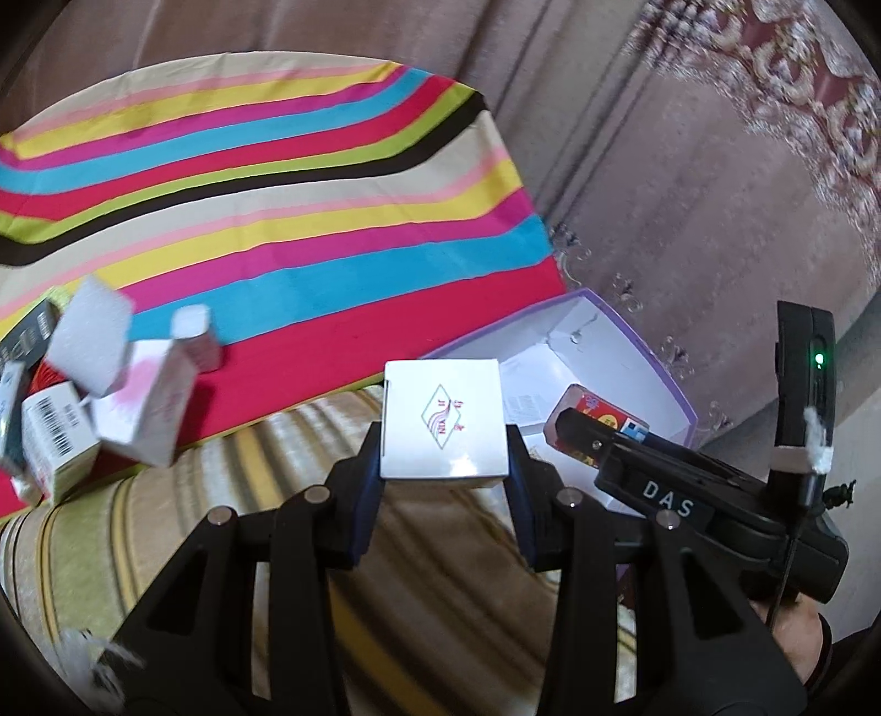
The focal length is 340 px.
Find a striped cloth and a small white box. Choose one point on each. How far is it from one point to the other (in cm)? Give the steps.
Striped cloth: pixel (441, 620), depth ≈ 9.4 cm
Small white box: pixel (441, 413), depth ≈ 10.4 cm
Offset across the image ≈ 8.0 cm
Depth offset = 10.4 − 9.4 = 1.0 cm
Straight-line distance = √(offset across the image² + depth offset²) = √(8.0² + 1.0²) = 8.1 cm
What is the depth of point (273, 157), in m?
0.395
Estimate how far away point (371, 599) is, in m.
0.095
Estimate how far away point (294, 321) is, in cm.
24.6
